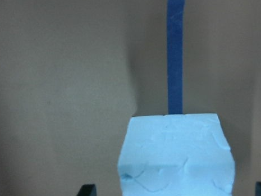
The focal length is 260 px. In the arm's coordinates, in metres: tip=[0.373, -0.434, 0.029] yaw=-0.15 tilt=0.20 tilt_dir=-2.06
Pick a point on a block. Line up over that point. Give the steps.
Block: at (175, 168)
Spot straight below the gripper: (174, 188)
Gap right in the picture: about 0.000 m
Gap up in the picture: about 0.030 m
Picture right, in the arm's axes = (cos(yaw), sin(yaw)) = (cos(-0.15), sin(-0.15)) = (0.989, -0.149)
Picture up, in the arm's axes = (-sin(yaw), cos(yaw)) = (0.149, 0.989)
Move = gap right * picture right + gap up * picture up = 0.000 * (0.989, -0.149) + 0.030 * (0.149, 0.989) = (0.004, 0.030) m
Target = tip + move = (0.373, -0.434) + (0.004, 0.030) = (0.377, -0.404) m
Length of the move = sqrt(0.004^2 + 0.030^2) = 0.030 m
Already lined up (within 0.02 m)? 0.030 >= 0.02, so no
